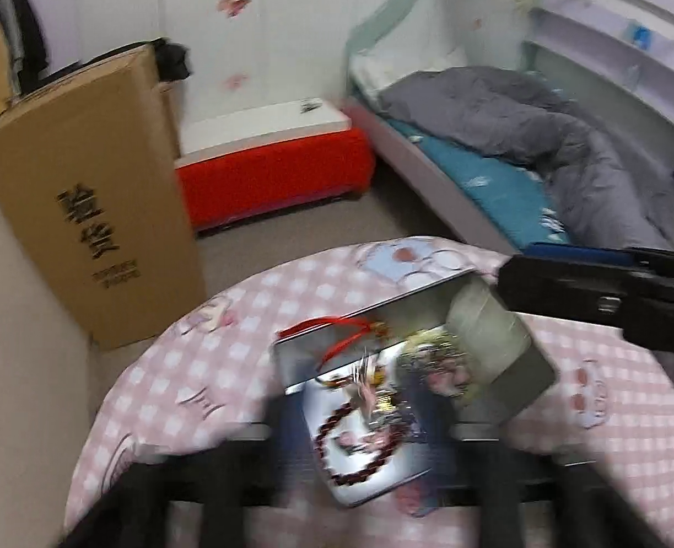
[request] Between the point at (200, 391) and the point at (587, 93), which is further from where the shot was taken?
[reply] point at (587, 93)
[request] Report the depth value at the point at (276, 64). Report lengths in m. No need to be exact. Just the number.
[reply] 1.2
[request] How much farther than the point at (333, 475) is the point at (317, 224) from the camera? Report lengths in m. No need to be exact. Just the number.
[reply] 1.2
